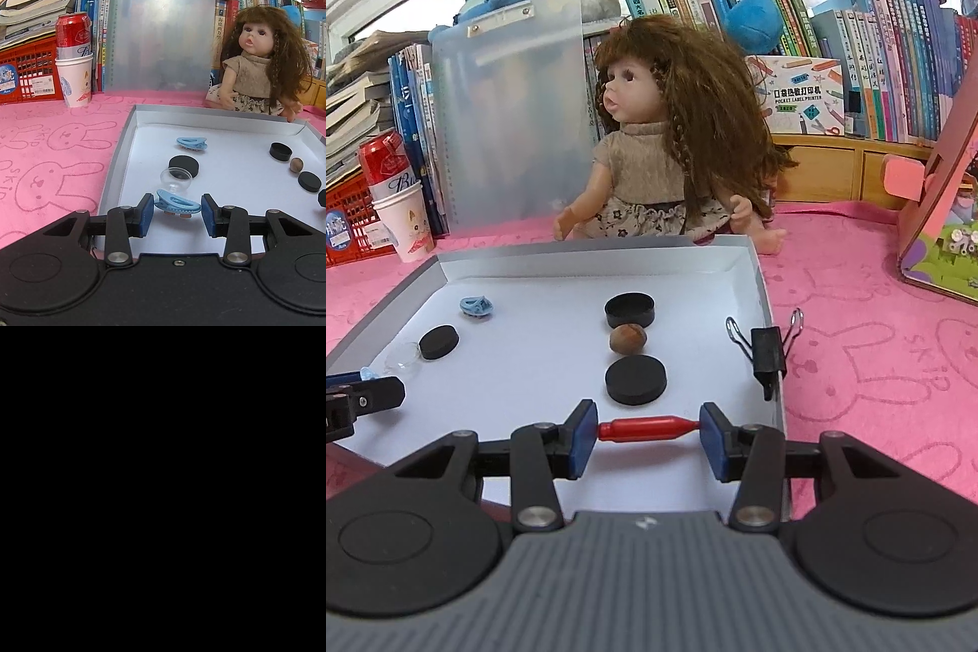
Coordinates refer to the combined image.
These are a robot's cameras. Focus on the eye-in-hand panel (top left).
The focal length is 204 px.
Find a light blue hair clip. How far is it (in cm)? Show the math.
Pixel: (178, 204)
Endpoints: (158, 198), (196, 213)
Size in pixels = √((196 − 158)² + (213 − 198)²) = 41 px
Physical size ≈ 3.3 cm
Depth = focal length × physical size ÷ size in pixels = 204 × 3.3 ÷ 41 = 16.4 cm
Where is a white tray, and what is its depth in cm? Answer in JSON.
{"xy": [234, 119], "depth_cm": 30.6}
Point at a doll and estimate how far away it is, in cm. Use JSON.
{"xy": [261, 67], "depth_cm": 33.7}
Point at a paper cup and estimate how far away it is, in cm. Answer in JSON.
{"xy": [74, 62], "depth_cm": 30.2}
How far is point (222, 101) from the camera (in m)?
0.343
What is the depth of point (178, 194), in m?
0.196
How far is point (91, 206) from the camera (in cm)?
17.2
